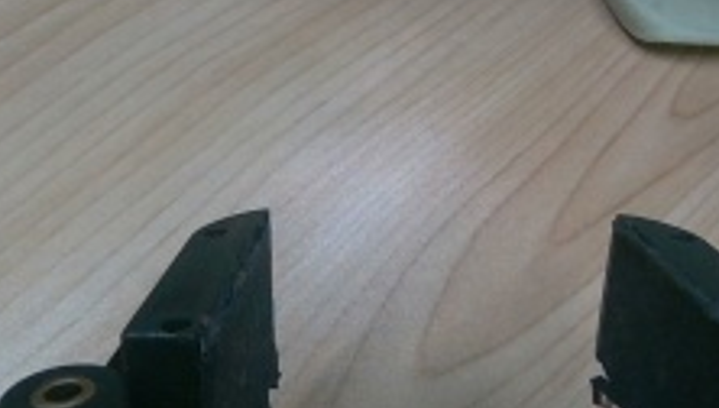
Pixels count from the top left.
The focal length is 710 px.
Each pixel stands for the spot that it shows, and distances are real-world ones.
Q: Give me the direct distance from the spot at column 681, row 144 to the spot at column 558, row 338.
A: Approx. 61mm
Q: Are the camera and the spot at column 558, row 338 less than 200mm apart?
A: Yes
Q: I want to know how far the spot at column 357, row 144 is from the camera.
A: Approx. 151mm
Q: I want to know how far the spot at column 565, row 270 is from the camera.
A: Approx. 136mm
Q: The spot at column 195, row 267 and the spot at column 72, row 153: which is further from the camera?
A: The spot at column 72, row 153
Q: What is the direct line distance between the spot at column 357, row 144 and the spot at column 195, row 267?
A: Approx. 74mm
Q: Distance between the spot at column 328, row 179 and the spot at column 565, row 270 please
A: Approx. 50mm
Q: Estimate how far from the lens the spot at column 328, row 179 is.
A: Approx. 145mm
